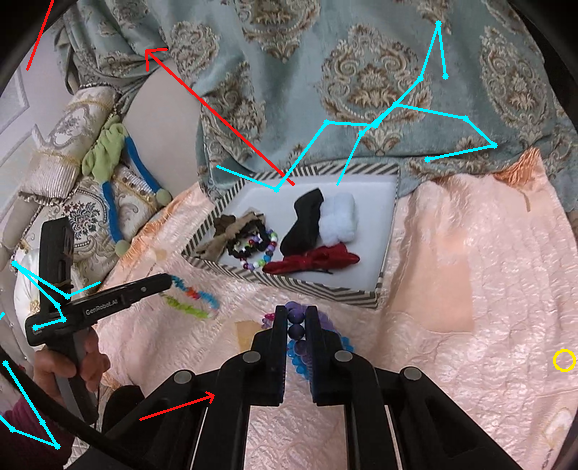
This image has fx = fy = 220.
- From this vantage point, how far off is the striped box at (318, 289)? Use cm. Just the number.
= 22.8
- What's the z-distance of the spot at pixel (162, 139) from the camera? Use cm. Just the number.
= 60.9
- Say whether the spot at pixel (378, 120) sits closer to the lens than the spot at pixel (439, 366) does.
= No
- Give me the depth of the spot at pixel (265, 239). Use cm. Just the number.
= 33.7
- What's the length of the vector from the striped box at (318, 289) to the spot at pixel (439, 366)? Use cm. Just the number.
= 14.4
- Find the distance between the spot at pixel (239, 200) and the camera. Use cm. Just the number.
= 46.3
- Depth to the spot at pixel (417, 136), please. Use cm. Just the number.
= 29.7
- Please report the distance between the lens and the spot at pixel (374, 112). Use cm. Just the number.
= 31.4
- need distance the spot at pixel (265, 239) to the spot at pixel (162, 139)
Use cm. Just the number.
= 62.9
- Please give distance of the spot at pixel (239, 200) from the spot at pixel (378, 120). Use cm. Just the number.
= 32.6
